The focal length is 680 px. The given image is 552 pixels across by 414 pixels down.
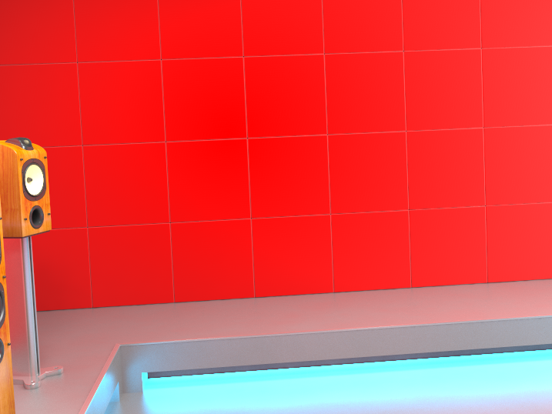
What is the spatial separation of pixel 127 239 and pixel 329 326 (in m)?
1.40

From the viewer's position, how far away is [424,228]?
14.2ft

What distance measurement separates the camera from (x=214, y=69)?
4.14 metres

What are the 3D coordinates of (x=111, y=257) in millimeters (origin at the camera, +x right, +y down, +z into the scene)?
(-1011, 308, 4225)

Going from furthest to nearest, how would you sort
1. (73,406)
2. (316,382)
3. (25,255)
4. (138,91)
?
(138,91) > (316,382) > (25,255) > (73,406)

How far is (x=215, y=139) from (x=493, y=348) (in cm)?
202

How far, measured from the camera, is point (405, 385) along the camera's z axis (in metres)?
3.42

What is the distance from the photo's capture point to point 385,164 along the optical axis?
4281 millimetres

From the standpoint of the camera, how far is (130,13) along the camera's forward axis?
4.07 metres

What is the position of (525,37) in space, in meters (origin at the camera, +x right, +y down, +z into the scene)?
(1.58, -1.07, 4.25)

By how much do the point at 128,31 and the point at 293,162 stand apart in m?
1.28

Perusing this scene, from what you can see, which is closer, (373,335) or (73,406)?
(73,406)

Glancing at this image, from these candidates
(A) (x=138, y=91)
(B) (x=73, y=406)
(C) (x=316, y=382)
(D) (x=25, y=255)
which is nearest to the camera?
(B) (x=73, y=406)

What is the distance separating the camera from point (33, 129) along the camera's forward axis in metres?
4.11

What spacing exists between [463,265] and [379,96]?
1.21m

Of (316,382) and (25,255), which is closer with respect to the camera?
(25,255)

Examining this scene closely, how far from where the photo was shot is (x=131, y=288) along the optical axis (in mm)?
4254

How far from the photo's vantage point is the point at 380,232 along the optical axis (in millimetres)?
4325

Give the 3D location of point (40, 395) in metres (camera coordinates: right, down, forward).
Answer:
(-0.96, 0.77, 2.84)

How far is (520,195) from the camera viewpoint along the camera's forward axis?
436 centimetres

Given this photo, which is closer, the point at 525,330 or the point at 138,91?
the point at 525,330

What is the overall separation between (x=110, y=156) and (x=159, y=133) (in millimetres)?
329

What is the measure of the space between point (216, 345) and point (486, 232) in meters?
1.94
